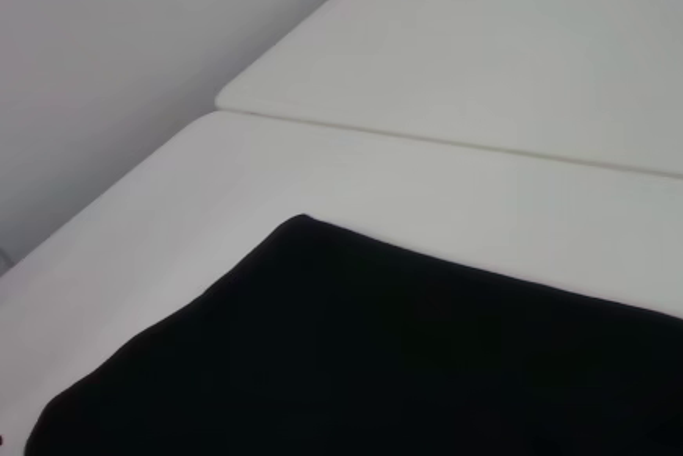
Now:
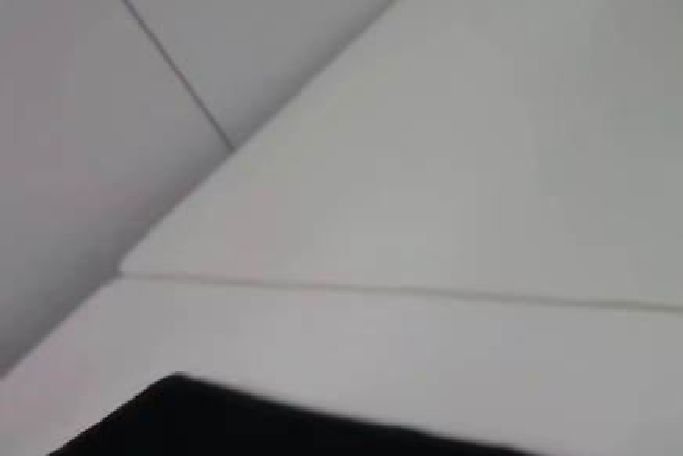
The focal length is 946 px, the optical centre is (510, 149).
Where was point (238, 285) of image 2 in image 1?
[331, 129]
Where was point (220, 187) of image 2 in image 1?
[315, 31]
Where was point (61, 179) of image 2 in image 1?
[164, 9]
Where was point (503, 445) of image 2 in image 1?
[588, 309]
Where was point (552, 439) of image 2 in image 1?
[638, 308]
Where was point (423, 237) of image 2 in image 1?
[517, 100]
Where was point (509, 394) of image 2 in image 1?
[597, 260]
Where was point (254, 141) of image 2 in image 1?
out of view
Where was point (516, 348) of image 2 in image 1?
[606, 218]
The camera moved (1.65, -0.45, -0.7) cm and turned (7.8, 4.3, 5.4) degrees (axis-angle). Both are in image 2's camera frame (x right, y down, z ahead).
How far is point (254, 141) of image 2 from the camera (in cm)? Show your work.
Match in image 1: out of view, so can't triangulate
Estimated depth ≈ 97.3 cm
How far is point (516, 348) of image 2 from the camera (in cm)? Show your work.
Match in image 1: (606, 218)
Lens distortion: small
Without the rotation = (606, 218) rotated by (-7.8, -4.3, -5.4) degrees = (548, 343)
Shift in x = 548 − 516 = 32 px
Pixels from centre = 548 − 510 = 38 px
Depth = (focal length × move right − pixels from centre × move ahead) / shift = (946 × 1.65 − 38 × (-0.7)) / 32 = (1560.9 − (-26.6)) / 32 = 1587.5 / 32 = 49.6 cm
